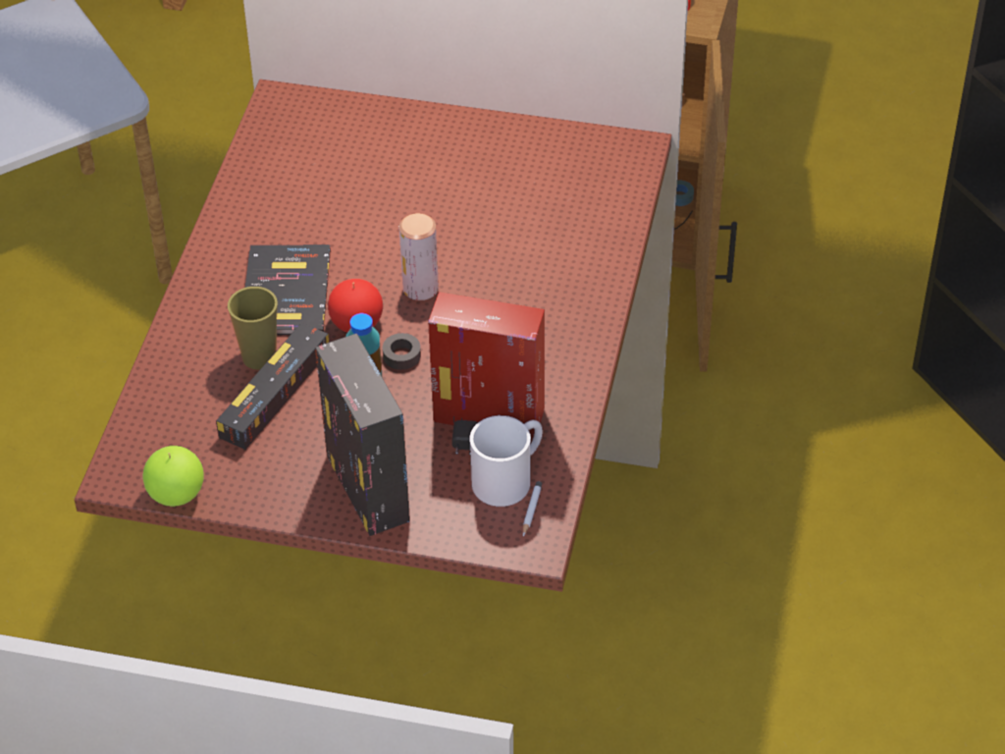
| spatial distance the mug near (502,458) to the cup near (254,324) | 0.4 m |
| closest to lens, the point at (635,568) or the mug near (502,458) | the mug near (502,458) |
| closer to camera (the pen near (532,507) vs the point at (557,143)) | the pen near (532,507) |
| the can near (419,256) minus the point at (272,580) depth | -0.8 m |
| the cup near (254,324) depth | 3.2 m |
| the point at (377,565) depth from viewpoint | 4.0 m |
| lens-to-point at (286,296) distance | 3.3 m |
